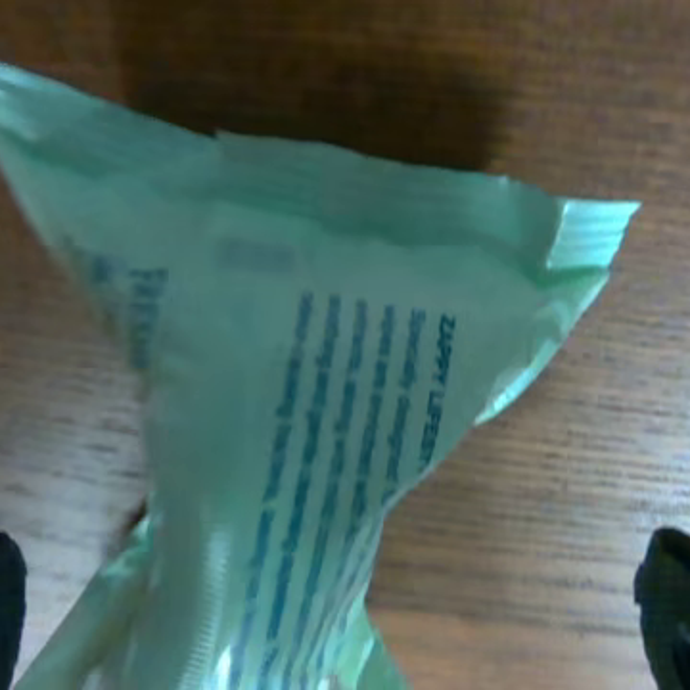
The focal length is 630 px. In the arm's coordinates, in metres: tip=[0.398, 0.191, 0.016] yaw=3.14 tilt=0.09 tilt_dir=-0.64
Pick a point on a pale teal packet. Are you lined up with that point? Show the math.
Pale teal packet: at (342, 296)
Where the gripper would land: (359, 474)
Offset right in the image ≈ -0.001 m
Offset up in the image ≈ 0.043 m
Image right, in the arm's axes = (cos(yaw), sin(yaw)) = (cos(3.14), sin(3.14)) = (-1.000, 0.002)
Image up, in the arm's axes = (-sin(yaw), cos(yaw)) = (-0.002, -1.000)
Move = offset right · image right + offset up · image up = -0.001 · (-1.000, 0.002) + 0.043 · (-0.002, -1.000) = (0.001, -0.043) m
Target = tip + move = (0.398, 0.191) + (0.001, -0.043) = (0.399, 0.148) m
Distance to move = √(0.001² + (-0.043)²) = 0.043 m
Lined up (within 0.02 m)? 0.043 ≥ 0.02, so no
